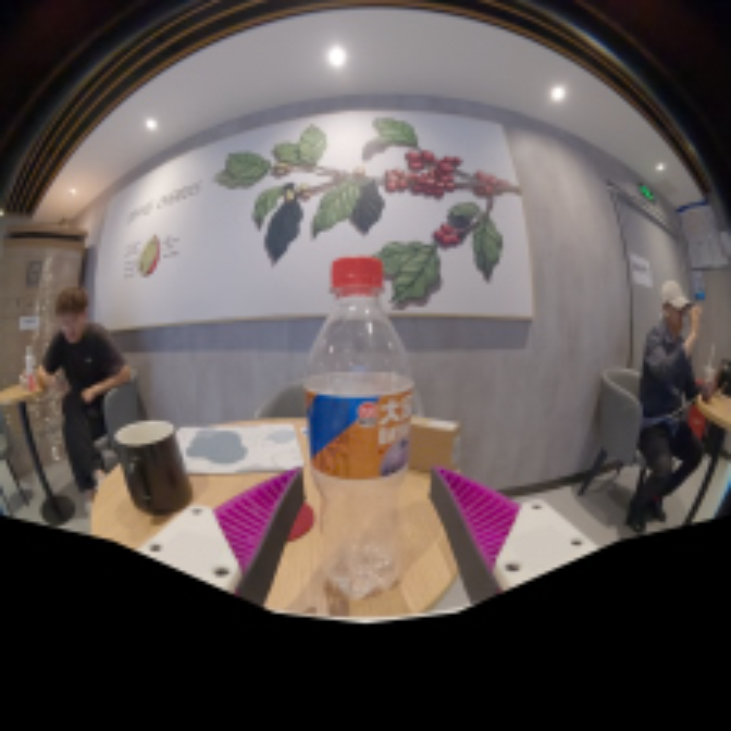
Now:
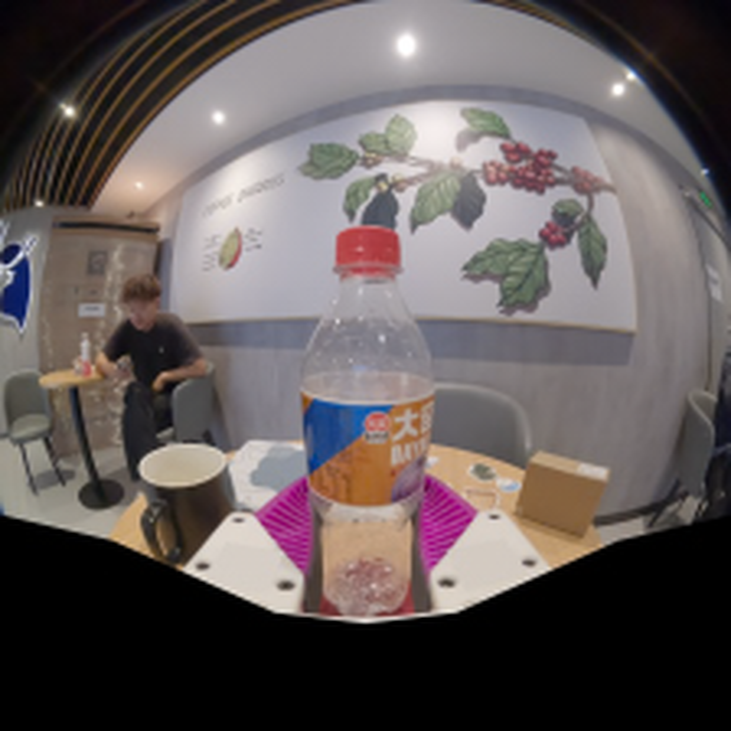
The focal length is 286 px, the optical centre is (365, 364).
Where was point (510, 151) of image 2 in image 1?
[414, 159]
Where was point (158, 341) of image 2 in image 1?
[86, 351]
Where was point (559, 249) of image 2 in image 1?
[452, 248]
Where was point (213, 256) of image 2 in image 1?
[134, 263]
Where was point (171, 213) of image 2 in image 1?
[97, 220]
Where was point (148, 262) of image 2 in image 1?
[74, 271]
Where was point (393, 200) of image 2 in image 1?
[298, 209]
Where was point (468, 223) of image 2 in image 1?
[365, 228]
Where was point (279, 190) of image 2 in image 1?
[196, 198]
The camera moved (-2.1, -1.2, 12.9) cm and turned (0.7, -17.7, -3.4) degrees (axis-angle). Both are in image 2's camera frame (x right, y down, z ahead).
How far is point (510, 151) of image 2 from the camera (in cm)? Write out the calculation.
In image 1: (414, 159)
Lens distortion: too large to triangulate
Depth by eye ≈ 88.3 cm
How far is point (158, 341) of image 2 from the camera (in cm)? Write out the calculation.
In image 1: (86, 351)
Lens distortion: too large to triangulate
Depth by eye ≈ 121.9 cm
